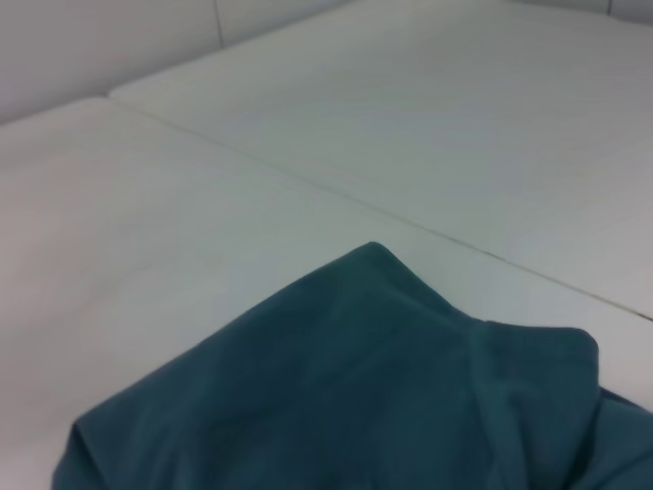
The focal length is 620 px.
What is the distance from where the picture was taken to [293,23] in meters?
1.016

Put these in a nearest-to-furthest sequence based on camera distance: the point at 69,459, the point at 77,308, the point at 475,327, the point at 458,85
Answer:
the point at 69,459 < the point at 475,327 < the point at 77,308 < the point at 458,85

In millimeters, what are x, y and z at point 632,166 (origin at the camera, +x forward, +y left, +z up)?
(535, -256, 69)

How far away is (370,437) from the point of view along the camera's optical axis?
319mm

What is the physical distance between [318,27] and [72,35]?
0.374 metres

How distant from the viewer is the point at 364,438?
12.54 inches

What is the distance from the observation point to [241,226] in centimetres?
51.6

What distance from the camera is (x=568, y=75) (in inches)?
28.46

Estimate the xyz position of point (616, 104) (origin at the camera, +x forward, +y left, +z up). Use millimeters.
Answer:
(643, -292, 147)

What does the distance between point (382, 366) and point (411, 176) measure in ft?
0.803

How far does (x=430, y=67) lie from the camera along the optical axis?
2.585ft

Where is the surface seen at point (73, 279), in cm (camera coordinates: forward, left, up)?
(47.5, 19.7, -2.4)

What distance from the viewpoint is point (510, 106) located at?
66.4 cm

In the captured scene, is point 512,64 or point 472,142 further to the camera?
point 512,64

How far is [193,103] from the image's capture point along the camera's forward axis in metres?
0.766

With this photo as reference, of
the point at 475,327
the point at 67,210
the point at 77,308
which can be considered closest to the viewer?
the point at 475,327

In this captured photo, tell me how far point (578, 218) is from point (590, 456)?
0.742ft

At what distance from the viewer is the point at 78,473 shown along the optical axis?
11.98 inches

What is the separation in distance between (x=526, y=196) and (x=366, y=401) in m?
0.256

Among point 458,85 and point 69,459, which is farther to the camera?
point 458,85

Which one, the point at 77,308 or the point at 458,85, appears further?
the point at 458,85

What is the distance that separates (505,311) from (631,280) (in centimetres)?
9.0

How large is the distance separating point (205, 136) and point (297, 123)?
102 mm
